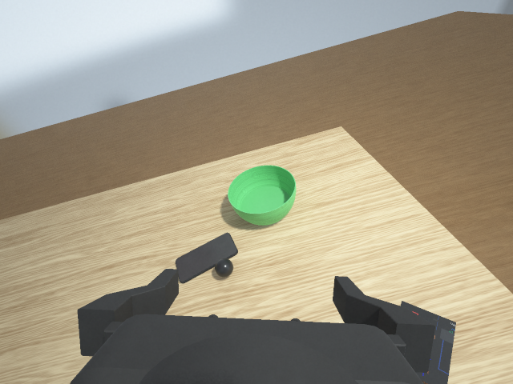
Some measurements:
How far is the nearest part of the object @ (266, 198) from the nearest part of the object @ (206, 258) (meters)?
~0.050 m
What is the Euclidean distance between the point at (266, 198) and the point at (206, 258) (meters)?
~0.226 m
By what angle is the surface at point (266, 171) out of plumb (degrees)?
~6°
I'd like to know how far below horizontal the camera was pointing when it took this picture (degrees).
~43°
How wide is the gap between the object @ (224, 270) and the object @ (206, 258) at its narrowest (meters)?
~0.010 m
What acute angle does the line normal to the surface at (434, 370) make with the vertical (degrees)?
~14°
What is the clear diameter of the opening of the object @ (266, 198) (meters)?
~0.170 m
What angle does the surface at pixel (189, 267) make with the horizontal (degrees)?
~0°
